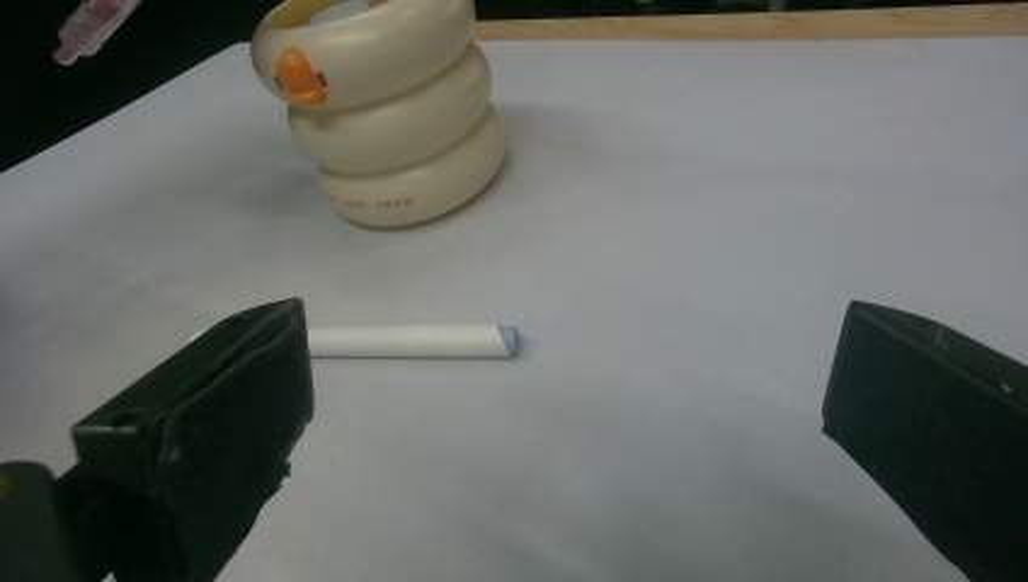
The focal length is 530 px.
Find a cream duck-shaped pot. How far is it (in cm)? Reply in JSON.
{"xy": [377, 73], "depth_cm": 20.9}
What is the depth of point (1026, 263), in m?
0.177
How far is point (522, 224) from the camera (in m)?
0.252
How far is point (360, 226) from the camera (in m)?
0.281
